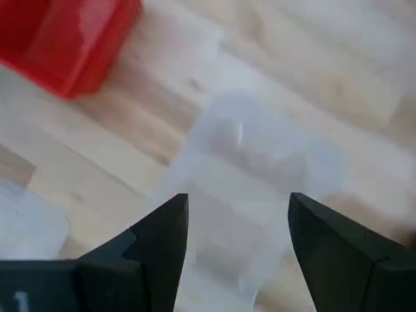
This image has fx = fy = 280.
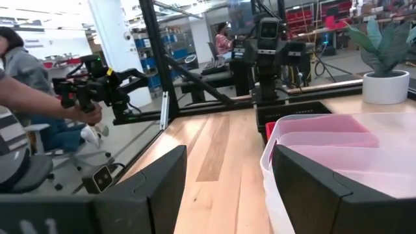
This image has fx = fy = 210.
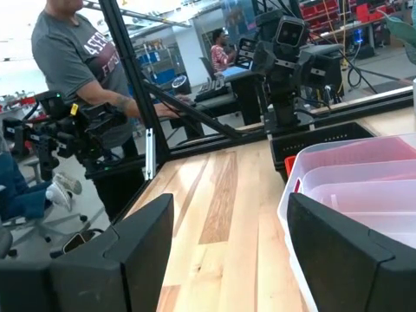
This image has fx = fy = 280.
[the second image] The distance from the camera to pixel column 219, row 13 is 376.3 centimetres.
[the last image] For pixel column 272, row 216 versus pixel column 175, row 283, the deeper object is pixel column 272, row 216.
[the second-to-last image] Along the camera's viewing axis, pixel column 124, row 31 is 328.4 centimetres out.
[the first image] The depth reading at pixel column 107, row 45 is 31.6 centimetres.
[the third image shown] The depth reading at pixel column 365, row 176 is 31.5 centimetres.
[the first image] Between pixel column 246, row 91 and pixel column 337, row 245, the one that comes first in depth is pixel column 337, row 245.
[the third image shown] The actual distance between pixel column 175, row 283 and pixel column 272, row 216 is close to 16.9 centimetres.
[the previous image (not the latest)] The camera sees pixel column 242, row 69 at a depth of 109.0 centimetres.
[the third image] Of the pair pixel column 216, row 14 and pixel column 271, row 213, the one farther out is pixel column 216, row 14.
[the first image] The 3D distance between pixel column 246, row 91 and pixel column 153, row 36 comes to 13.0 centimetres.
